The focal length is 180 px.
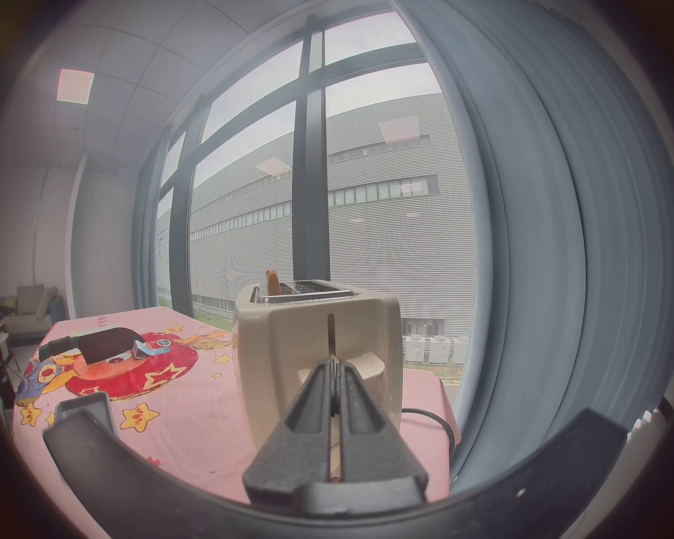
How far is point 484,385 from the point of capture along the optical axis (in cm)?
31.5

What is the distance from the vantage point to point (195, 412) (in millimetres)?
158

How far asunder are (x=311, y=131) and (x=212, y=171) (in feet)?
3.458

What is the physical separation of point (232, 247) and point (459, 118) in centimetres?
121.4

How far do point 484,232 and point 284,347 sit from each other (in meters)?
0.418

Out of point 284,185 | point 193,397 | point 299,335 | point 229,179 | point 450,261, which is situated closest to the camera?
point 299,335

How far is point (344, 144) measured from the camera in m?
0.684

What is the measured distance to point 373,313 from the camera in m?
0.120

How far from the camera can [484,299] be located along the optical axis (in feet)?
1.055

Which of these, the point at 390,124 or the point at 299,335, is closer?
the point at 299,335

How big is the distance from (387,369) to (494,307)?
1.169 ft

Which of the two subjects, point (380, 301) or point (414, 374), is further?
point (414, 374)

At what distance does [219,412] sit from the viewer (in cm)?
16.9

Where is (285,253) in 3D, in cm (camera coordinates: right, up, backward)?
(-24.3, 7.7, -84.3)

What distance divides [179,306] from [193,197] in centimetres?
99.6

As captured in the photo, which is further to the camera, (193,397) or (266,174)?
(266,174)

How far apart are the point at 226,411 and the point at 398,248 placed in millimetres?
597

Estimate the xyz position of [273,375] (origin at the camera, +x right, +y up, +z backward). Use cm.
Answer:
(-3.5, -5.8, -8.8)

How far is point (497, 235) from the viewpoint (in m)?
0.299

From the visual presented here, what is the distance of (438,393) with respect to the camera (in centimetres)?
20.6

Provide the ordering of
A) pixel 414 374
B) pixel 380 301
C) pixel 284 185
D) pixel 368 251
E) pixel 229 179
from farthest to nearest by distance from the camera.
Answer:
pixel 229 179 → pixel 284 185 → pixel 368 251 → pixel 414 374 → pixel 380 301

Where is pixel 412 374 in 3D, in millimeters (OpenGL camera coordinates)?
(125, -175, -263)

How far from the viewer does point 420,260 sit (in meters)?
0.559
